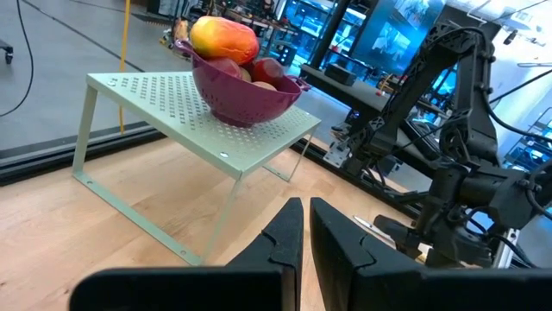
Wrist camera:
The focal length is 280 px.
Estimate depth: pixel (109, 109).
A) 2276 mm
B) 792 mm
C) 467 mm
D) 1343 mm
A)
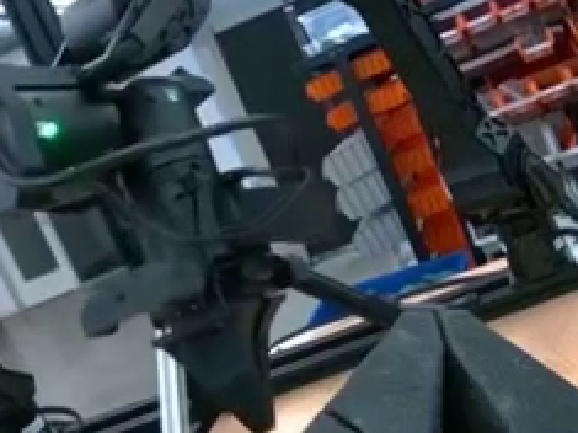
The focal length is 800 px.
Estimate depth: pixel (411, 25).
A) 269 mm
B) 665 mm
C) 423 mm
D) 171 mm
B)
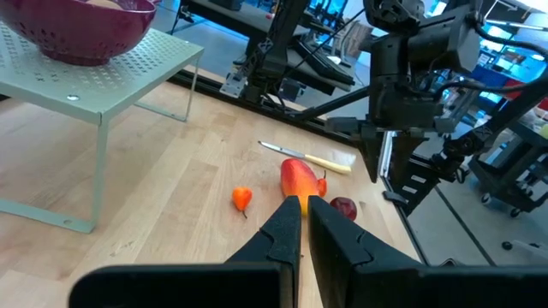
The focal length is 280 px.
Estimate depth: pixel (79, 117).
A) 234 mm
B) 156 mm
A)
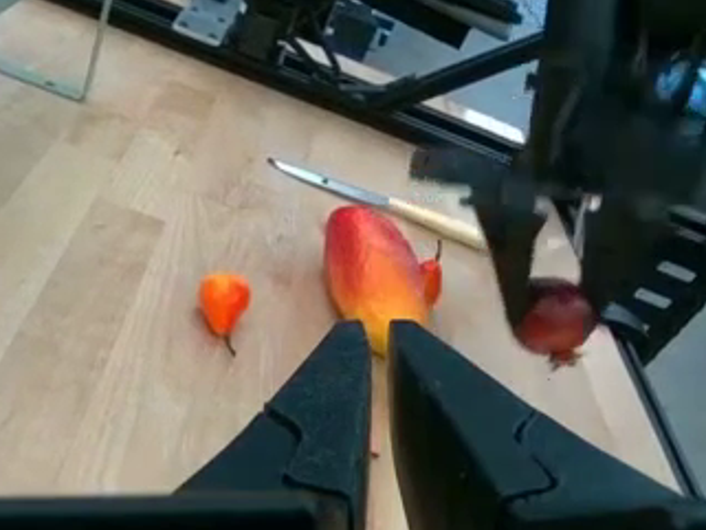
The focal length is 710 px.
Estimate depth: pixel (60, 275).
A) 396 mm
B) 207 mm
A)
